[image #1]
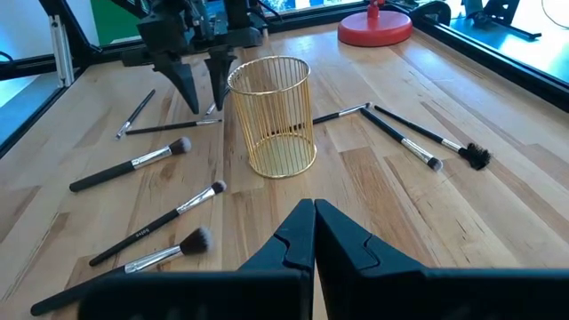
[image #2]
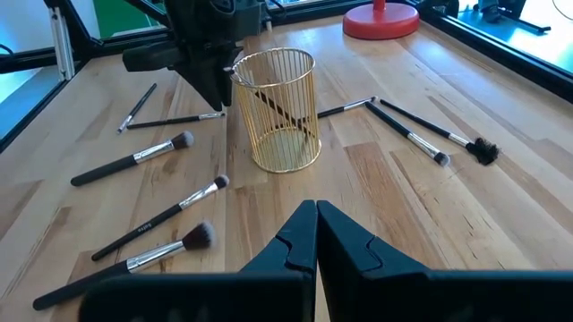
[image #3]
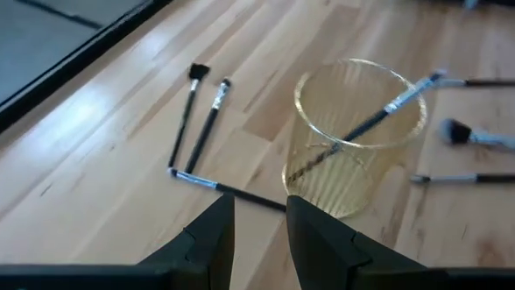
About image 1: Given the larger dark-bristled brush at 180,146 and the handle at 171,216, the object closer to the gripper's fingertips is the handle.
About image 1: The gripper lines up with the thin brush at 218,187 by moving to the left.
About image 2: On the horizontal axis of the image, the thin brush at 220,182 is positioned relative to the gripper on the left.
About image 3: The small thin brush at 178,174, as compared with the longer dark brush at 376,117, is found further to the left in the image.
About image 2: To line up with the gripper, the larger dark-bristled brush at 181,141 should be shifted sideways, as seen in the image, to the right.
